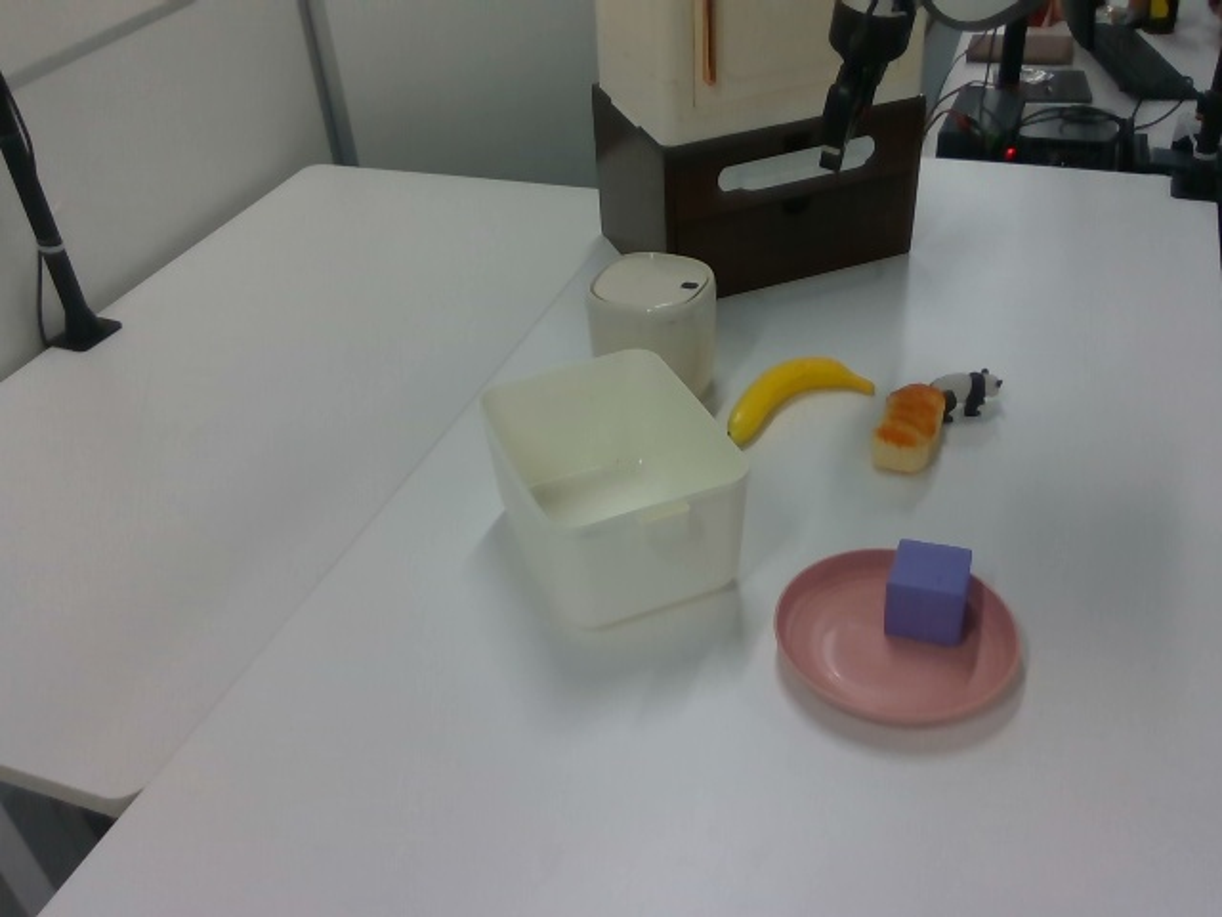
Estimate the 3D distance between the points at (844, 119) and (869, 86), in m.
0.050
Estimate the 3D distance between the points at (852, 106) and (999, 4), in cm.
20.3
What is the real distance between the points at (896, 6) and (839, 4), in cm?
6.1
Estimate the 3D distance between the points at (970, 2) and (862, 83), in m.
0.203
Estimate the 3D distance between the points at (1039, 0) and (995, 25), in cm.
3.9
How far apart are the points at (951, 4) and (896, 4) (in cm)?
12.8
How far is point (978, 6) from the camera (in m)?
0.897
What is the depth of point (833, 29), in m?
1.084
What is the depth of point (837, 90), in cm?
108.1
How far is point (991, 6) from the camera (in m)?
0.895
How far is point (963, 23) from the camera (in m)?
0.922
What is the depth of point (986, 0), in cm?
89.2
